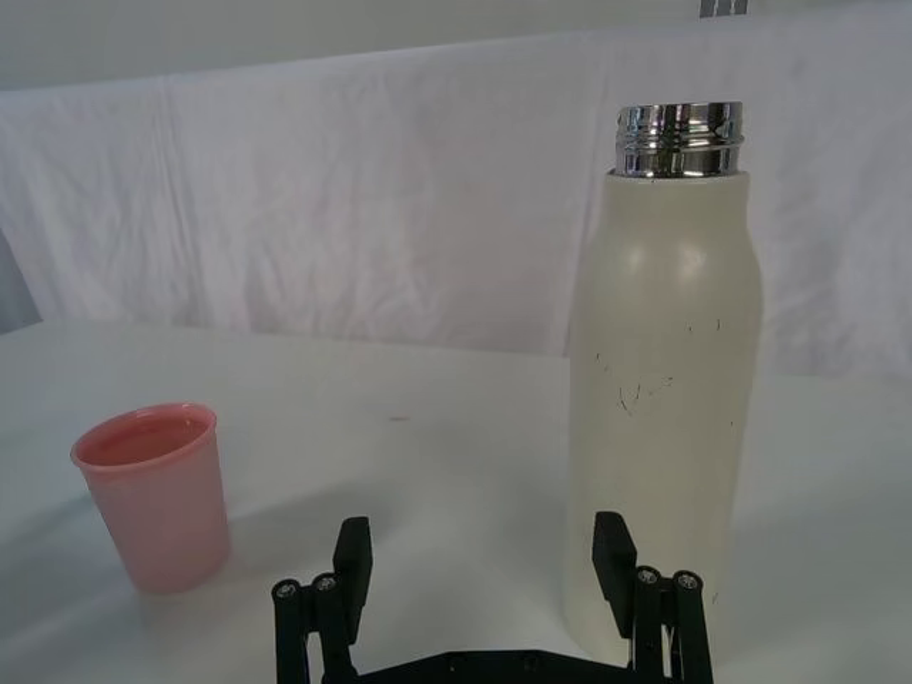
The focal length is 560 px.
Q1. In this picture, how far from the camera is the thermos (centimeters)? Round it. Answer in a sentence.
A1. The camera's distance to the thermos comes out to 20 cm.

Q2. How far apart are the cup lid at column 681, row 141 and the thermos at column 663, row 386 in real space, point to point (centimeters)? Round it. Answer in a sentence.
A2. From the cup lid to the thermos it is 8 cm.

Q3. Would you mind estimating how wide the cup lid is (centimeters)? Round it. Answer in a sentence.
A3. To grasp the cup lid, the gripper must open about 2 cm.

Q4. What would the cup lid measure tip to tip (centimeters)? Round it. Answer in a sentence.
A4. The actual length of the cup lid is close to 4 cm.

